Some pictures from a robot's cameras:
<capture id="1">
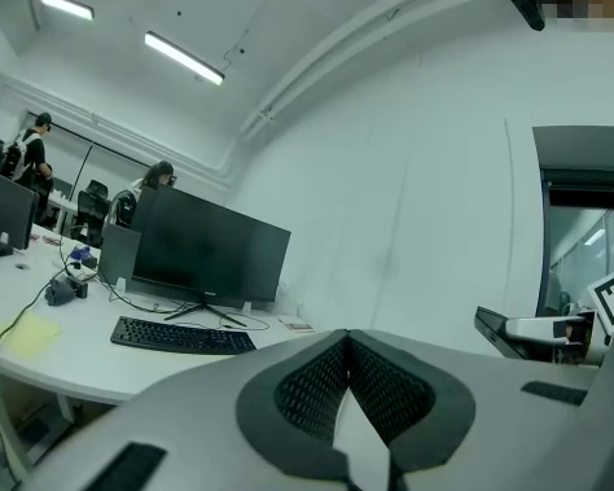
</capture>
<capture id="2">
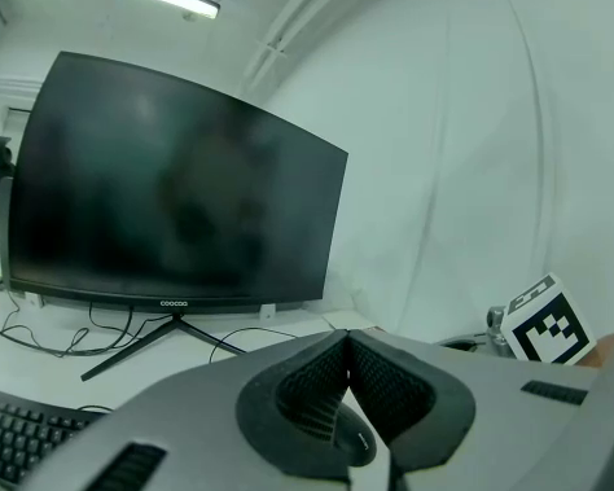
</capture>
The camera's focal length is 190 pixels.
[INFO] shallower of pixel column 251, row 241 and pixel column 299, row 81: pixel column 251, row 241
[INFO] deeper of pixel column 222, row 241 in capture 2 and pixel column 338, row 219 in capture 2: pixel column 338, row 219 in capture 2
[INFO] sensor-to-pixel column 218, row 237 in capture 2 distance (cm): 32.3
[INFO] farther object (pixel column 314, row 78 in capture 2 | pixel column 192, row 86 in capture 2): pixel column 314, row 78 in capture 2
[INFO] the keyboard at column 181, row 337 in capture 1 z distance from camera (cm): 55.0
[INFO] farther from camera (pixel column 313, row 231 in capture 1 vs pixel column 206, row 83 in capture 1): pixel column 206, row 83 in capture 1
